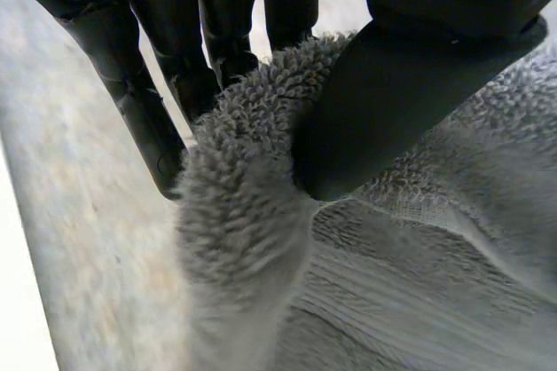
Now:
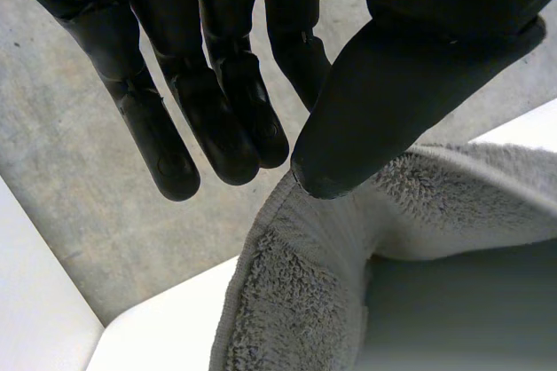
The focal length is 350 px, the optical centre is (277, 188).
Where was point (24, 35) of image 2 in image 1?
[126, 251]
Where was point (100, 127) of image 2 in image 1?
[176, 344]
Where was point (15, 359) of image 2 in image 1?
out of view
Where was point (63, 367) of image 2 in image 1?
out of view
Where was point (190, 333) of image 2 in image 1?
out of view
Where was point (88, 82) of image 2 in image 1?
[173, 297]
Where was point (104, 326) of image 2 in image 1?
out of view
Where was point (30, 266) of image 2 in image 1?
out of view
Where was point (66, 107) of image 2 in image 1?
[148, 321]
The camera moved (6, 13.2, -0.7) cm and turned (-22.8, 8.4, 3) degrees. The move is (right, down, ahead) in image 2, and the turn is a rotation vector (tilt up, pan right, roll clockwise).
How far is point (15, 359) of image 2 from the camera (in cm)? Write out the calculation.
In image 1: out of view, so can't triangulate
Depth by eye ≈ 41.5 cm
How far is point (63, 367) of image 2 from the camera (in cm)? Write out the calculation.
In image 1: out of view, so can't triangulate
Depth by eye ≈ 48.1 cm
